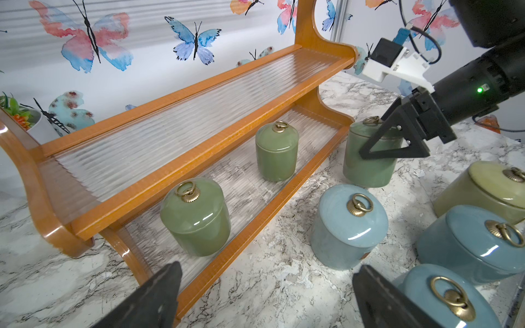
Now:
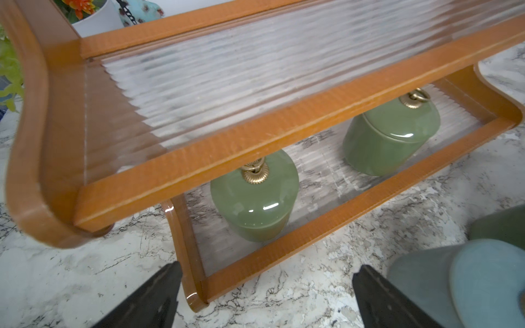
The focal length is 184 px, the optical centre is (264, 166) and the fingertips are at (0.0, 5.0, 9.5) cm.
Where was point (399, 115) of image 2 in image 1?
[276, 138]
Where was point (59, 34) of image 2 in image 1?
[30, 143]
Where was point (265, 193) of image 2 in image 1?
[202, 208]
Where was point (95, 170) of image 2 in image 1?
[74, 214]
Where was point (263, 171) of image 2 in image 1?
[196, 192]
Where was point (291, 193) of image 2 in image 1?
[222, 205]
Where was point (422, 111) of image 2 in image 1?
[288, 132]
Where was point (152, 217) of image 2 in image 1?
[111, 280]
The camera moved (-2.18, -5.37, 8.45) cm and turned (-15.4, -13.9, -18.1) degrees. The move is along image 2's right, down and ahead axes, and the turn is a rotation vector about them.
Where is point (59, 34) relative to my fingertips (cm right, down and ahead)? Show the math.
Match in image 1: (30, 143)
Lens distortion: small
Without the rotation = (30, 143) rotated by (15.4, 13.9, 18.1) degrees = (125, 43)
Disparity in x = 125 - 59 = 66 px
Pixels from centre = 125 - 264 = -139 px
Depth = (focal length * move right - pixels from centre * move ahead) / disparity = (184 * (-2.18) - (-139) * 8.45) / 66 = (-401.12 - (-1174.55)) / 66 = 773.43 / 66 = 11.7 cm
Right of the camera ~ -13.1 cm
Down from the camera ~ -7.9 cm
Offset = (right, down, depth) - fingertips = (-13.1, -7.9, 11.7) - (0.0, 5.0, 9.5) = (-13.1, -12.9, 2.2) cm
Would the fingertips close on that exact spot? no
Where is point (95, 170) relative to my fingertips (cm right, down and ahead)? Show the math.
Match in image 1: (74, 214)
Lens distortion: small
Without the rotation = (74, 214) rotated by (15.4, 13.9, 18.1) degrees = (150, 116)
Disparity in x = 150 - 95 = 55 px
Pixels from centre = 150 - 264 = -114 px
Depth = (focal length * move right - pixels from centre * move ahead) / disparity = (184 * (-2.18) - (-114) * 8.45) / 55 = (-401.12 - (-963.3)) / 55 = 562.18 / 55 = 10.2 cm
Right of the camera = (x - centre x) * depth / focal length = (95 - 264) * 10.2 / 184 = -9.4 cm
Down from the camera = (y - centre y) * depth / focal length = (170 - 166) * 10.2 / 184 = 0.2 cm
Offset = (right, down, depth) - fingertips = (-9.4, 0.2, 10.2) - (0.0, 5.0, 9.5) = (-9.4, -4.8, 0.7) cm
Would the fingertips close on that exact spot? no
